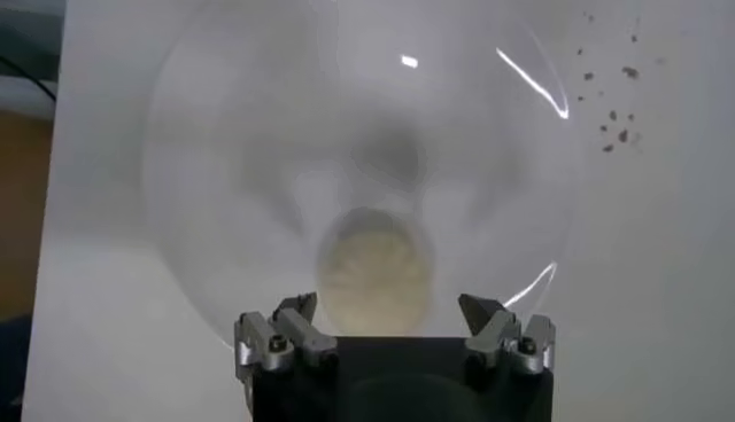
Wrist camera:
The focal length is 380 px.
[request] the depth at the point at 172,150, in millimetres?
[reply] 253 millimeters
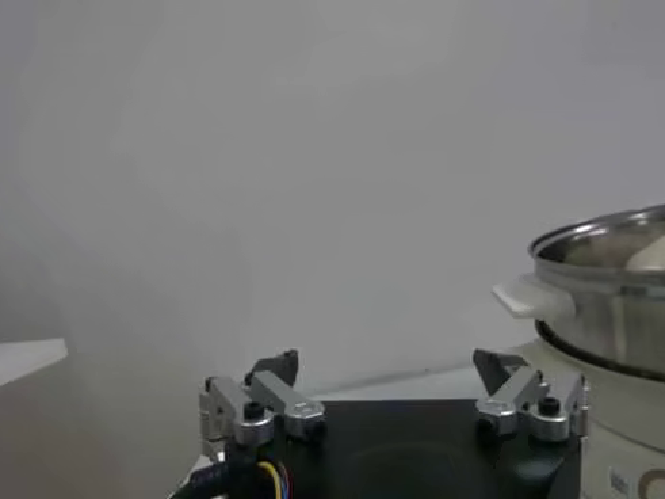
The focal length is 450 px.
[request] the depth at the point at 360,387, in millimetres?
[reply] 712 millimeters
